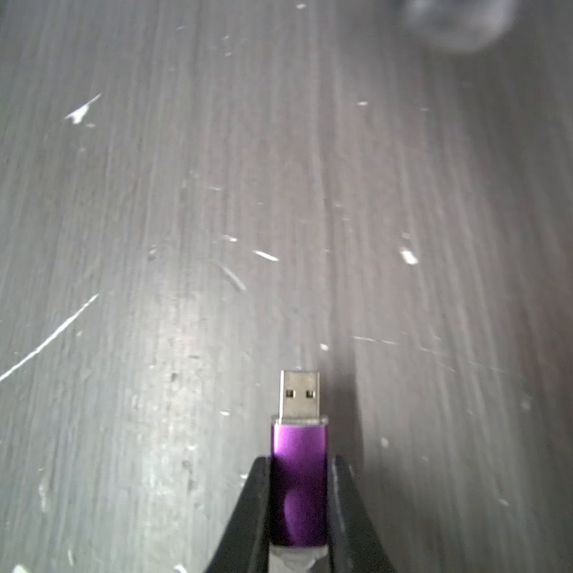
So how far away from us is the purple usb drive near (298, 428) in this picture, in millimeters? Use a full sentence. Looking through the camera, the purple usb drive near (298, 428) is about 91mm away.
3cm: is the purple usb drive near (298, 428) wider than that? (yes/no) no
